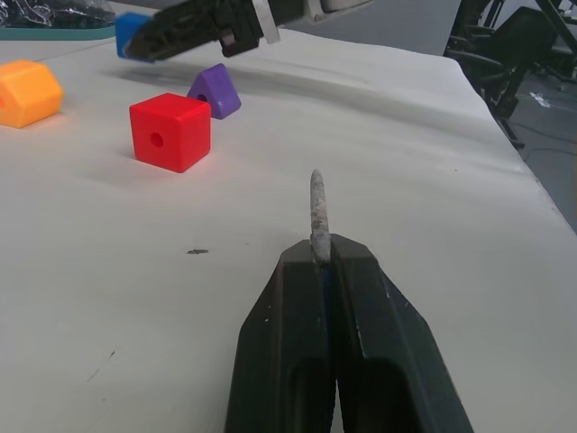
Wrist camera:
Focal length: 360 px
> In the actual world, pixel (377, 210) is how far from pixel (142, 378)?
4.8in
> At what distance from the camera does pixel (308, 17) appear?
10.3in
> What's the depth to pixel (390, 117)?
11.3in
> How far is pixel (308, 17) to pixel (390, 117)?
3.9in
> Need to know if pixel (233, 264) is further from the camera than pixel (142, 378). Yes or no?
Yes
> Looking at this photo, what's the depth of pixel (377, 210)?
6.8in
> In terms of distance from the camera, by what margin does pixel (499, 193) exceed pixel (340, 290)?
5.2in
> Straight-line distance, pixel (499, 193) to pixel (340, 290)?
6.9in
